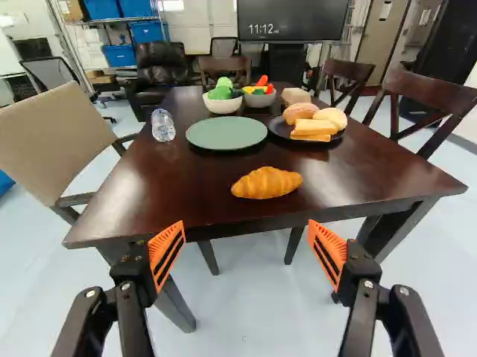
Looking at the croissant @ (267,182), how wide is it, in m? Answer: Around 0.06 meters.
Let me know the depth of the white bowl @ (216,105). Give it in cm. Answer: Around 70 centimeters.
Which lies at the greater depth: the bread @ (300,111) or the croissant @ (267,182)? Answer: The bread.
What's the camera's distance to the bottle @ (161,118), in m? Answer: Around 0.55 meters.
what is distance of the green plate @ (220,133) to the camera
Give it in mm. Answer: Around 575 millimeters.
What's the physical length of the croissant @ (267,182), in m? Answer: Around 0.13 meters.
